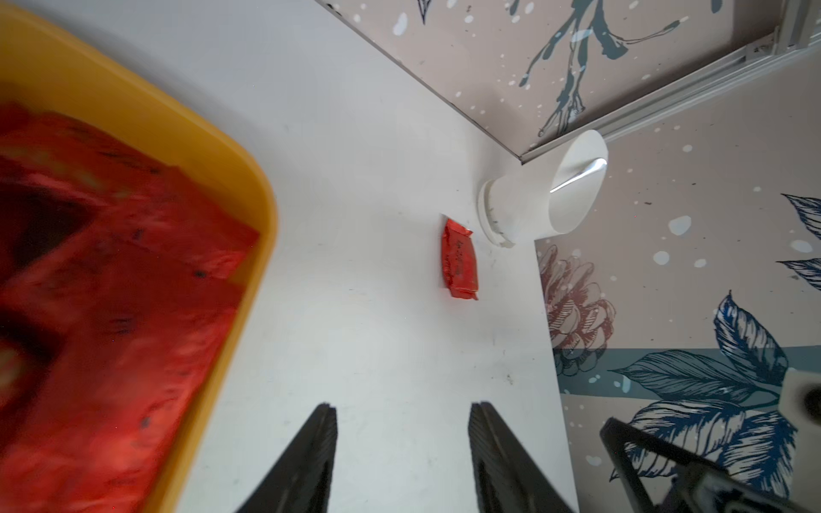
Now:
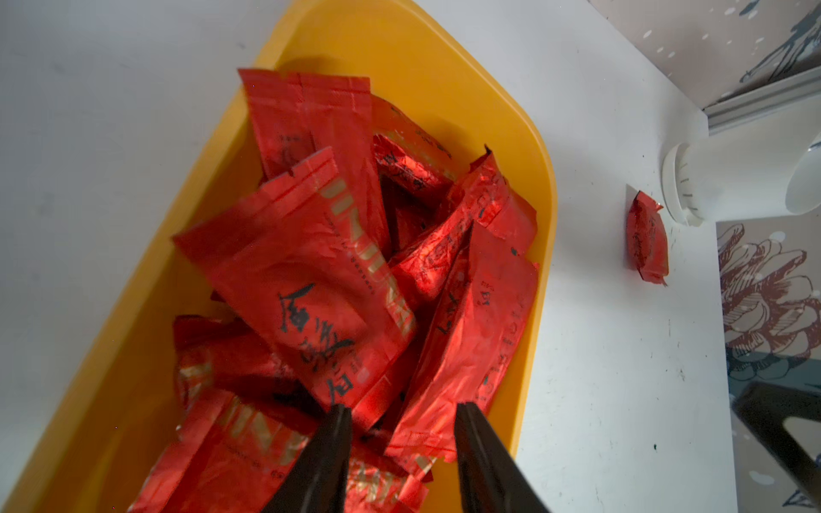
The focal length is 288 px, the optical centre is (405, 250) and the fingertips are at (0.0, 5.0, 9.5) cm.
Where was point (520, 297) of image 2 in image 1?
[200, 322]
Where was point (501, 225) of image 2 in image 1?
[178, 247]
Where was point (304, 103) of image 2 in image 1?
out of view
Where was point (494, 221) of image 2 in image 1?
[164, 243]
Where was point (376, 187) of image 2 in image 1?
out of view
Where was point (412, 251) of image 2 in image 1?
[16, 278]
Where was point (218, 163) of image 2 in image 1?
out of view
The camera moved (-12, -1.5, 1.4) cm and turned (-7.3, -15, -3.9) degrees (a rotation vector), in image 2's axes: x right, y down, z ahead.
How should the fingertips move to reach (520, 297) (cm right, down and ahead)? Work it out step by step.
Same point in image 1: (200, 322)
Lens distortion: small
With the camera's turn undone = (200, 322) rotated by (7.3, 15, 3.9) degrees = (298, 268)
Disparity in x = 298 - 520 = -222 px
Pixels from centre = 298 - 405 = -107 px
Depth = (focal length * move right - pixels from centre * move ahead) / disparity = (288 * (-12) - (-107) * 1.4) / (-222) = (-3456 - (-149.8)) / (-222) = -3306.2 / (-222) = 14.9 cm
Right of the camera = (x - centre x) * depth / focal length = (520 - 405) * 14.9 / 288 = 5.9 cm
Down from the camera = (y - centre y) * depth / focal length = (297 - 250) * 14.9 / 288 = 2.4 cm
From the fingertips = (right, down, depth) - fingertips = (5.9, 2.4, 14.9) - (0.0, 5.0, 9.5) = (5.9, -2.6, 5.4) cm
Is that point where the fingertips would close? no
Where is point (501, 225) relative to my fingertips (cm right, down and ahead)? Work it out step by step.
Same point in image 1: (178, 247)
Lens distortion: small
With the camera's turn undone = (178, 247) rotated by (7.3, 15, 3.9) degrees = (281, 202)
Disparity in x = 281 - 501 = -220 px
Pixels from centre = 281 - 405 = -124 px
Depth = (focal length * move right - pixels from centre * move ahead) / disparity = (288 * (-12) - (-124) * 1.4) / (-220) = (-3456 - (-173.6)) / (-220) = -3282.4 / (-220) = 14.9 cm
Right of the camera = (x - centre x) * depth / focal length = (501 - 405) * 14.9 / 288 = 5.0 cm
Down from the camera = (y - centre y) * depth / focal length = (225 - 250) * 14.9 / 288 = -1.3 cm
From the fingertips = (right, down, depth) - fingertips = (5.0, -1.3, 14.9) - (0.0, 5.0, 9.5) = (5.0, -6.3, 5.4) cm
Is that point where the fingertips would close? no
